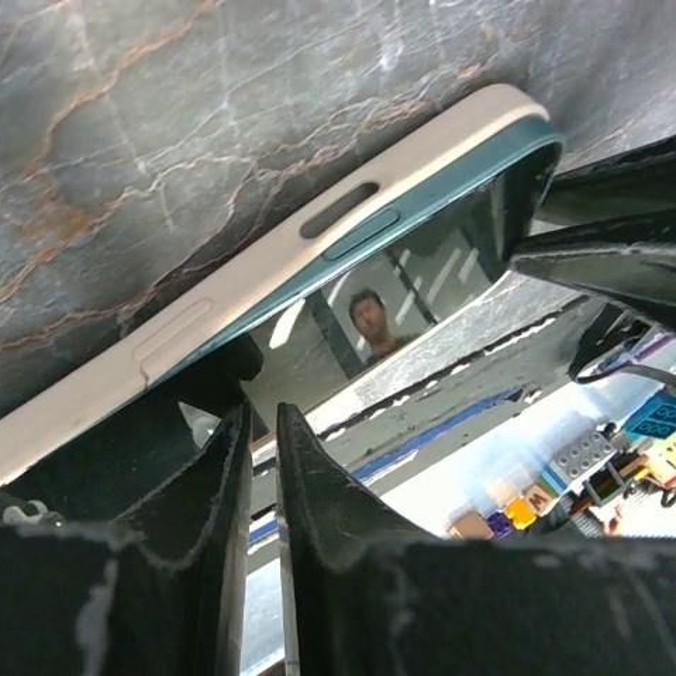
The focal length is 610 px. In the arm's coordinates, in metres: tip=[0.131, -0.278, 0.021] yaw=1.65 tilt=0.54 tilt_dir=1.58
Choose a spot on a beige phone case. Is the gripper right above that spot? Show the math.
Beige phone case: pixel (64, 411)
Spot straight below the gripper: (228, 367)
Offset right in the image ~ -0.041 m
Offset up in the image ~ 0.028 m, ignoring height (the point only appears below the landing spot because of the viewpoint)
Image right, in the arm's axes = (cos(yaw), sin(yaw)) = (cos(1.65), sin(1.65)) = (-0.079, 0.997)
Image up, in the arm's axes = (-sin(yaw), cos(yaw)) = (-0.997, -0.079)
Move = offset right * image right + offset up * image up = -0.041 * (-0.079, 0.997) + 0.028 * (-0.997, -0.079) = (-0.025, -0.043) m
Target = tip + move = (0.131, -0.278) + (-0.025, -0.043) = (0.106, -0.321) m
Length of the move = sqrt((-0.025)**2 + (-0.043)**2) = 0.050 m
Lined up (within 0.02 m)? 0.050 >= 0.02, so no
